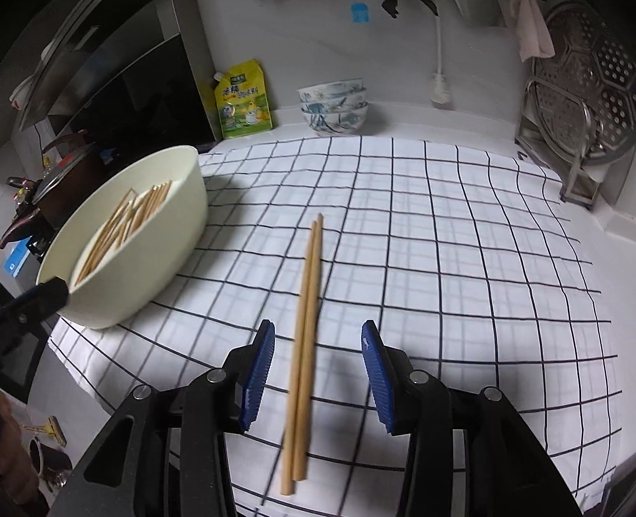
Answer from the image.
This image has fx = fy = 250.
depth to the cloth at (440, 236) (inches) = 9
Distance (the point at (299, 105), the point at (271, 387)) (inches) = 21
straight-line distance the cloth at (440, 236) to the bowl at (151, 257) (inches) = 11
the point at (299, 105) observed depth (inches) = 19
